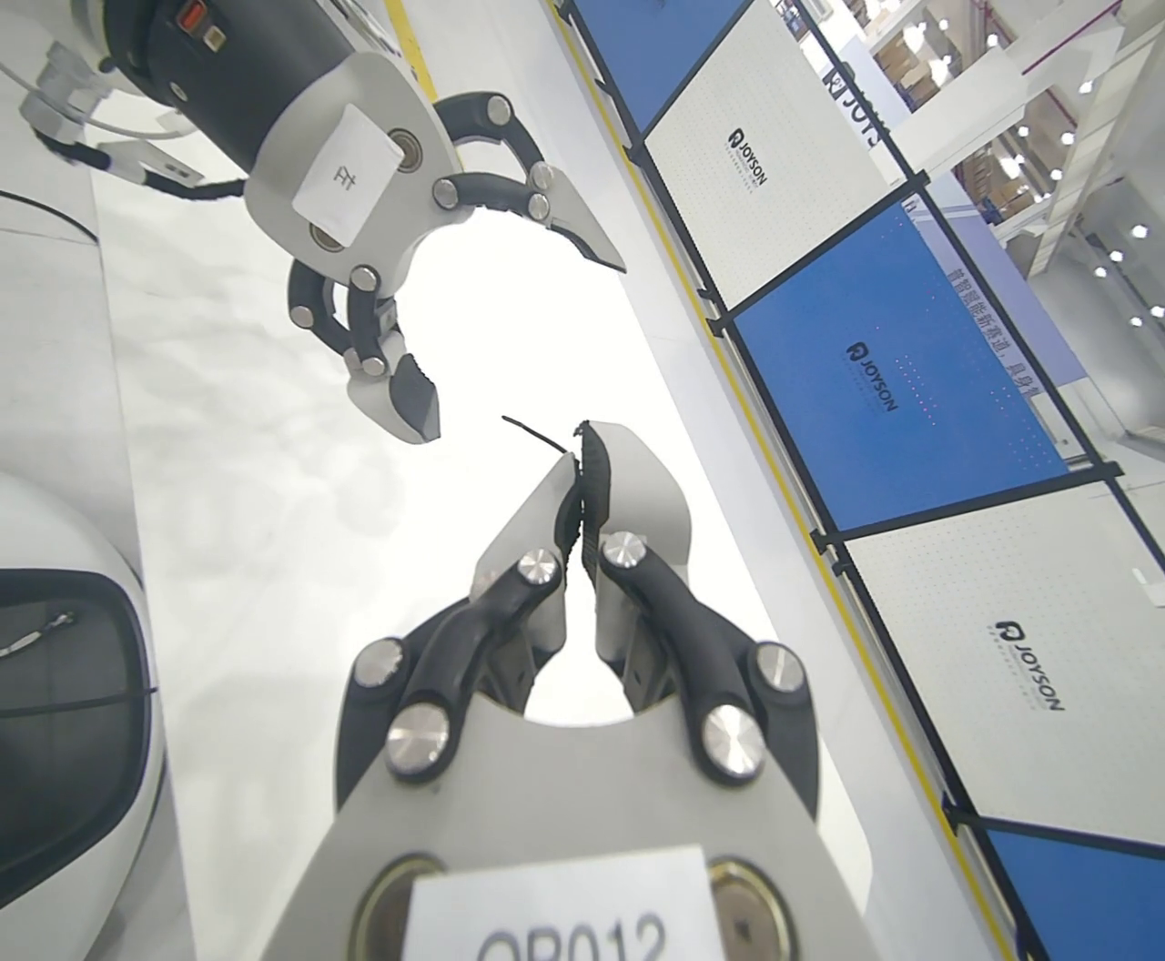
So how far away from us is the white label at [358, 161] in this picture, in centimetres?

13.5

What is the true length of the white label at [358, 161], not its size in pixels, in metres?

0.038

